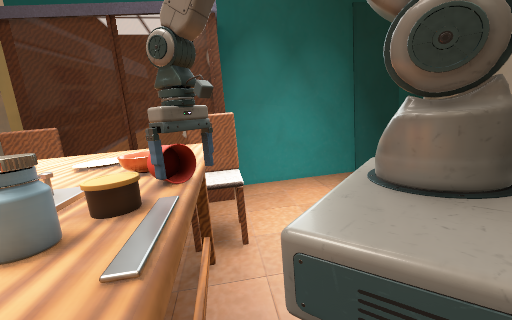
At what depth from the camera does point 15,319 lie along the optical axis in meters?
0.209

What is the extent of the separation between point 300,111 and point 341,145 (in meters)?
0.761

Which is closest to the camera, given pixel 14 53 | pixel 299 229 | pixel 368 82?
pixel 299 229

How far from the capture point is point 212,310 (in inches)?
48.31

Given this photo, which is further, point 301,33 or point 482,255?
point 301,33

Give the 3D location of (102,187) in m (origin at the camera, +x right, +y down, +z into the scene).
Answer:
(-0.249, 0.045, 0.404)

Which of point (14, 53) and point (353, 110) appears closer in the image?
point (14, 53)

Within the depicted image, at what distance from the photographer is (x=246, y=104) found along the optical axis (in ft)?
10.433

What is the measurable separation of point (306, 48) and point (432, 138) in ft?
10.680

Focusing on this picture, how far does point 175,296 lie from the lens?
1.348m

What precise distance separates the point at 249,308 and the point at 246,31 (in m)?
2.925

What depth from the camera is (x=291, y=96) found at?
3.244 metres

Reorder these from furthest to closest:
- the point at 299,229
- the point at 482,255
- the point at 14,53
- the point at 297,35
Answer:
1. the point at 297,35
2. the point at 14,53
3. the point at 299,229
4. the point at 482,255

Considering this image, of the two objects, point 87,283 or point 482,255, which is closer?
point 482,255

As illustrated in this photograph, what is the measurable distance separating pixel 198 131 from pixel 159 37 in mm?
1612

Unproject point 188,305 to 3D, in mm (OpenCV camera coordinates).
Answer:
(-346, 745, 1274)

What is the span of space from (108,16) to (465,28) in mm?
2873

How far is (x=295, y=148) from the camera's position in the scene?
3.371 meters

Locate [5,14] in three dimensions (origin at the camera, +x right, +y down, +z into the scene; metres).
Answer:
(-2.209, -1.283, 2.195)

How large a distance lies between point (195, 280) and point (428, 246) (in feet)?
4.994

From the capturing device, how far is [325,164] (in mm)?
3471

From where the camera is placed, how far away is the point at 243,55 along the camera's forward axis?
10.087 feet

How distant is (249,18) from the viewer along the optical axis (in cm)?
301.2
